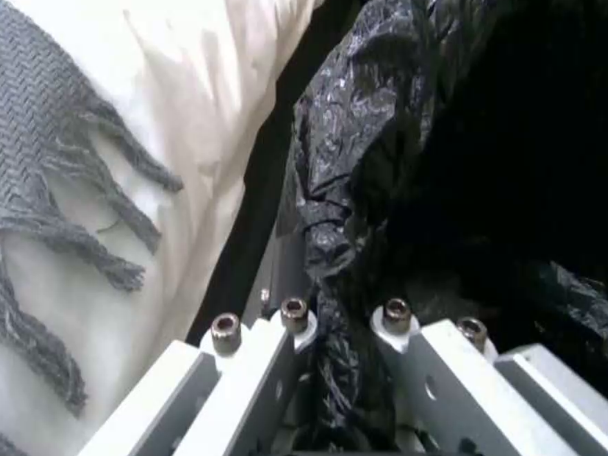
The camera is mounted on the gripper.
Is point (95, 62) at a shallower depth than point (417, 53)? Yes or no?
no
Which object has the greater depth, point (55, 263) or point (407, 9)?
point (55, 263)
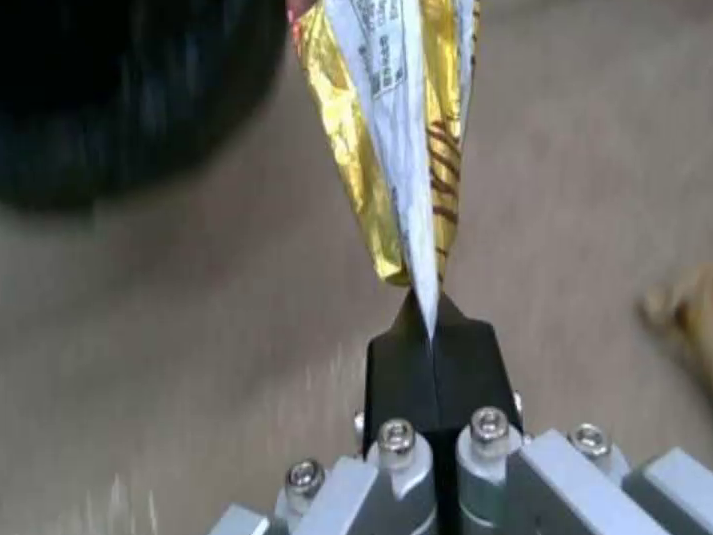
Is point (107, 270) at a shallower depth than point (503, 26)? Yes or no?
yes
Which object has the greater depth, point (581, 278) or point (491, 144)?
point (491, 144)
